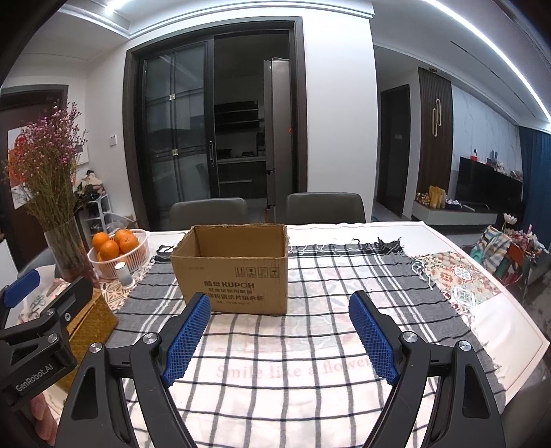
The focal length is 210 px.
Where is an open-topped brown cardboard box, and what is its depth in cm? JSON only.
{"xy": [234, 272], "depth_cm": 38.5}
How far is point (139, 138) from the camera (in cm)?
145.9
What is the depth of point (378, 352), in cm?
7.5
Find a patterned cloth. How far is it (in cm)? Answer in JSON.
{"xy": [458, 276], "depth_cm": 49.3}
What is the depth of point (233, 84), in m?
2.86
